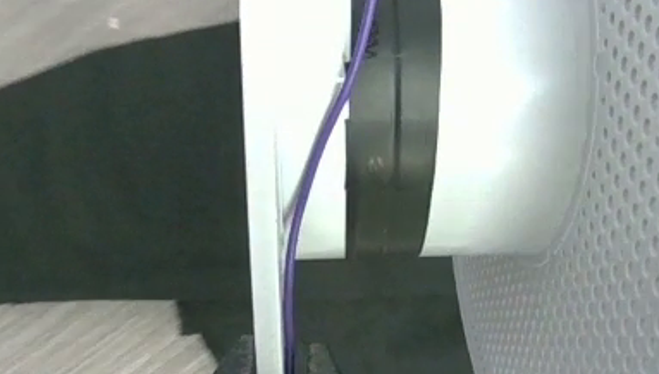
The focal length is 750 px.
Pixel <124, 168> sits 399mm from the camera.
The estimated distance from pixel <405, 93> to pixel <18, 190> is 308mm.
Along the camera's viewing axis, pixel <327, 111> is 149mm out.
